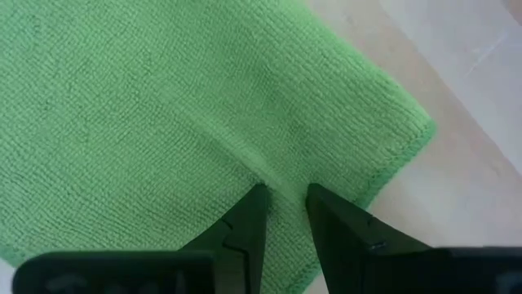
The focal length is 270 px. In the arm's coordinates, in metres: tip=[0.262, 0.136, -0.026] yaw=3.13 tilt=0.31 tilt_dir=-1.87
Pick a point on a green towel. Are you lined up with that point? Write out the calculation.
Green towel: pixel (180, 100)
Going straight down, the gripper lands at: (288, 193)
Gap right in the image ≈ -0.044 m
Gap up in the image ≈ 0.037 m
Image right, in the arm's axes = (cos(yaw), sin(yaw)) = (cos(3.13), sin(3.13)) = (-1.000, 0.012)
Image up, in the arm's axes = (-sin(yaw), cos(yaw)) = (-0.012, -1.000)
Move = gap right × image right + gap up × image up = -0.044 × (-1.000, 0.012) + 0.037 × (-0.012, -1.000) = (0.044, -0.038) m
Target = tip + move = (0.262, 0.136) + (0.044, -0.038) = (0.306, 0.098) m
Distance to move = √(0.044² + (-0.038)²) = 0.058 m
Lined up (within 0.02 m)? 0.058 ≥ 0.02, so no
